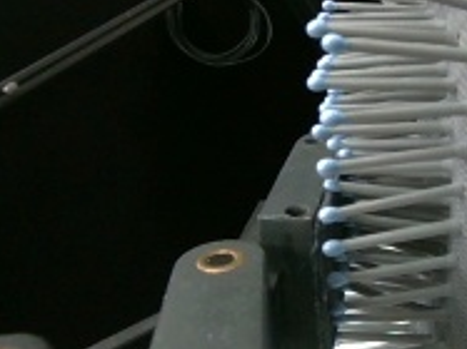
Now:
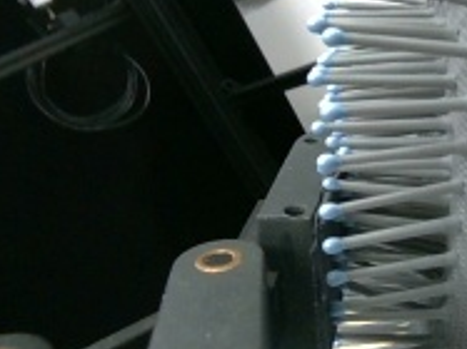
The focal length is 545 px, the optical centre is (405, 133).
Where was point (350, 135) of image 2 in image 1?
moved
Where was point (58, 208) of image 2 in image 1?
[200, 136]
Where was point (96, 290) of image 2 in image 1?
[235, 209]
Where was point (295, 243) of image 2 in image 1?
on the gripper
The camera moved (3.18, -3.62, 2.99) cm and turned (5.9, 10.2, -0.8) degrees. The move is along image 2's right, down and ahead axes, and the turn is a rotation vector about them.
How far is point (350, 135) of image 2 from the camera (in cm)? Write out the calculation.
Match in image 1: it moved, so can't triangulate
Estimated depth ≈ 8.9 cm
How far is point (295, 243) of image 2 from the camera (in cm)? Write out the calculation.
Match in image 1: it moves with the camera, so can't triangulate
Estimated depth ≈ 8.2 cm
